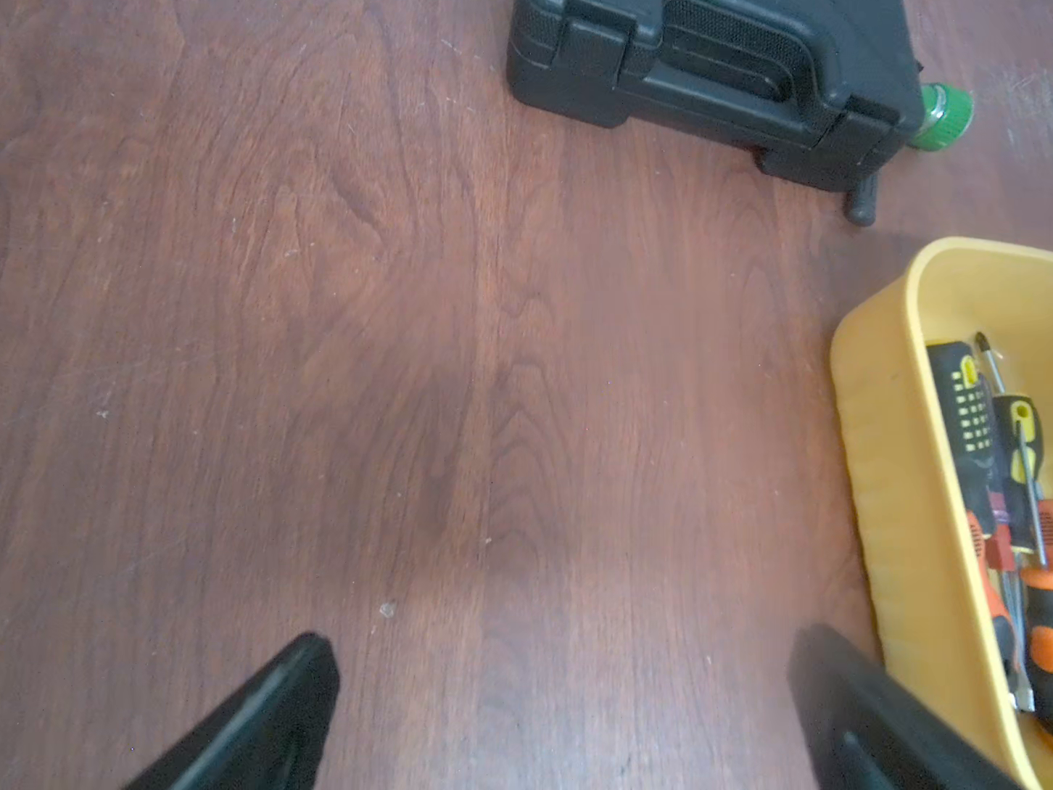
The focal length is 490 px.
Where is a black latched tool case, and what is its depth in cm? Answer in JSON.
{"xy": [727, 30], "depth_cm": 26.0}
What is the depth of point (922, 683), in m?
0.211
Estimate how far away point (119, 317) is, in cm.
19.5
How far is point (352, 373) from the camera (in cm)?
21.2
